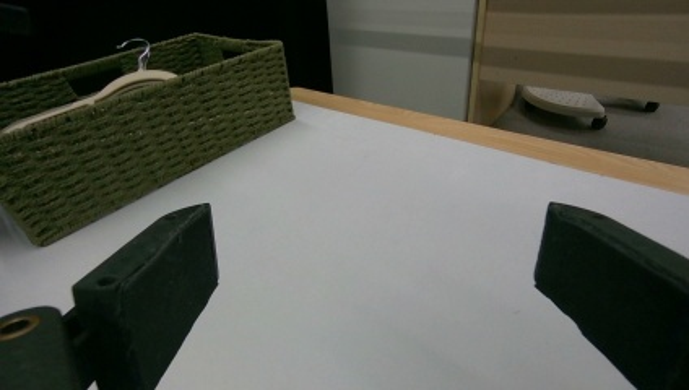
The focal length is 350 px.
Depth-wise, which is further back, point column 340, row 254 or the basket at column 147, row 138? The basket at column 147, row 138 is further.
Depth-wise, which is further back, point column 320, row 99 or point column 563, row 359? Point column 320, row 99 is further.
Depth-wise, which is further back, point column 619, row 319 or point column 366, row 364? Point column 366, row 364 is further.
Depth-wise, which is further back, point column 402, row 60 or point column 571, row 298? Point column 402, row 60 is further.
